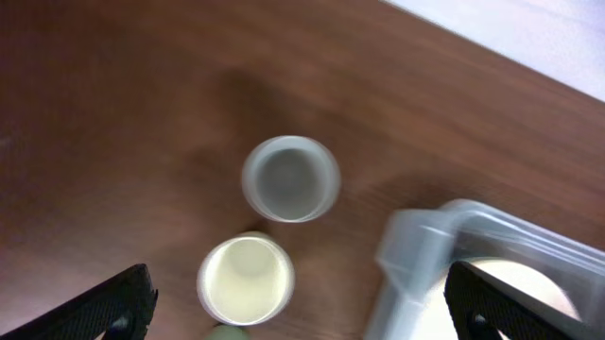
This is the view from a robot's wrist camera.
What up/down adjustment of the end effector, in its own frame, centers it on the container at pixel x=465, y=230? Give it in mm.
down: 157 mm

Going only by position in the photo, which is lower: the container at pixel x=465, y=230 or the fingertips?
the fingertips

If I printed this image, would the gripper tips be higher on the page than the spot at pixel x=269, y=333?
yes

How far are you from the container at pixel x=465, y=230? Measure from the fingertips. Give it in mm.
342 mm

